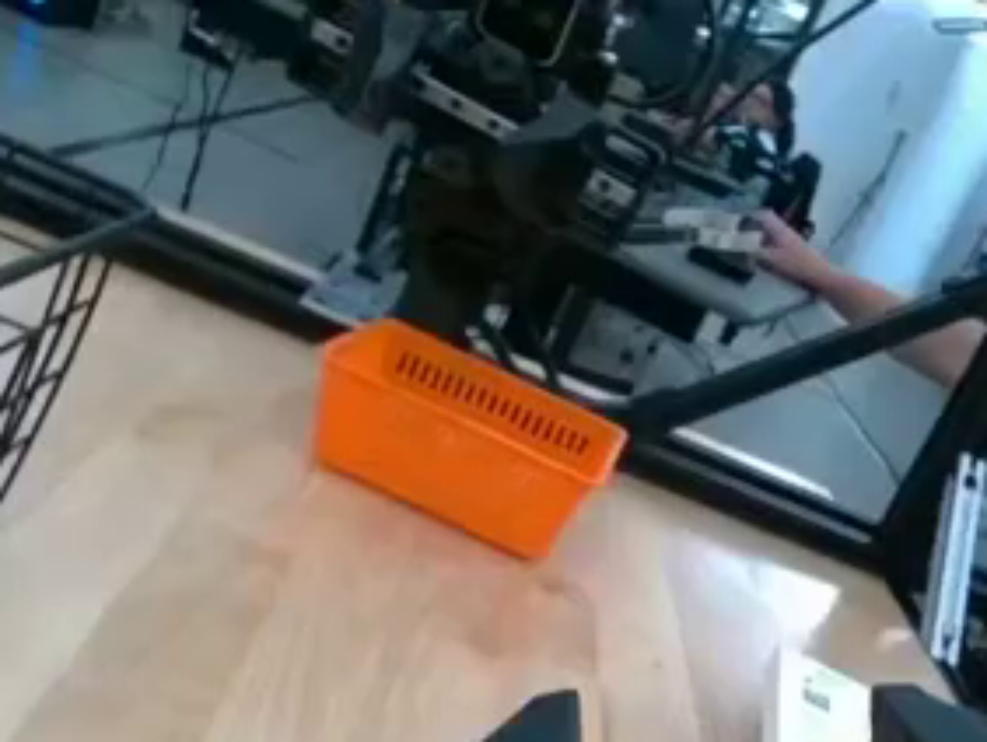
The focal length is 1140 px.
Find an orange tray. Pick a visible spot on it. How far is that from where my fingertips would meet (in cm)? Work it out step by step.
Where the fingertips would meet: at (720, 725), depth ≈ 11.0 cm
Orange tray: at (439, 425), depth ≈ 54.4 cm
Forward = object depth − fingertip depth = 54.4 − 11.0 = 43.4 cm
Right of the fingertips ≈ -9.4 cm
Down from the fingertips ≈ -6.8 cm
Total distance = √(forward² + right² + down²) = √(43.4² + (-9.4)² + (-6.8)²) = 44.9 cm
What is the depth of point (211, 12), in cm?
136.8
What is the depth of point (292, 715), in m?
0.39
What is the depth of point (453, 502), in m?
0.56
